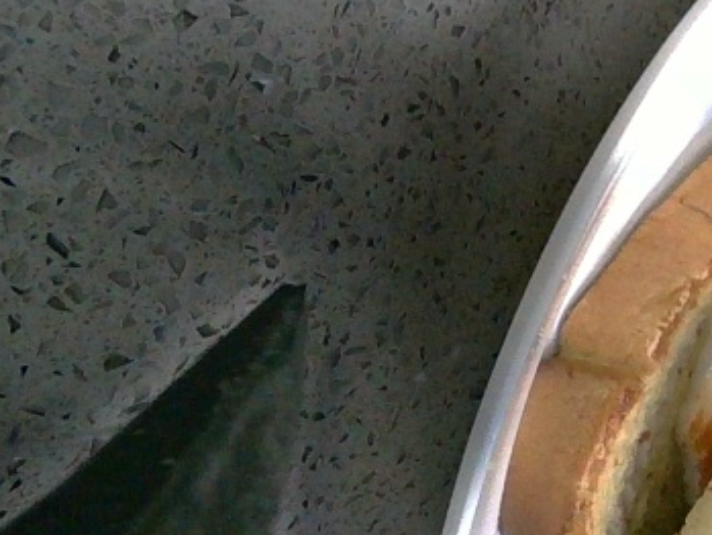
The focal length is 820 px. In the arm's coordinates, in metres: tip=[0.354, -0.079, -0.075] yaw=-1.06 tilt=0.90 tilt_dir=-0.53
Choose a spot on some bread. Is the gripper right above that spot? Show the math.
Bread: pixel (592, 513)
Going straight down, the gripper lands at: (534, 340)
Offset right in the picture ≈ 0.038 m
Offset up in the picture ≈ -0.043 m
Picture right, in the arm's axes = (cos(yaw), sin(yaw)) = (cos(-1.06), sin(-1.06)) = (0.489, -0.872)
Picture up, in the arm's axes = (-sin(yaw), cos(yaw)) = (0.872, 0.489)
Move = offset right * picture right + offset up * picture up = 0.038 * (0.489, -0.872) + (-0.043) * (0.872, 0.489) = (-0.019, -0.054) m
New position = tip + move = (0.354, -0.079) + (-0.019, -0.054) = (0.335, -0.133) m
Length of the move = sqrt((-0.019)^2 + (-0.054)^2) = 0.057 m
Lined up (within 0.02 m)? 0.057 >= 0.02, so no
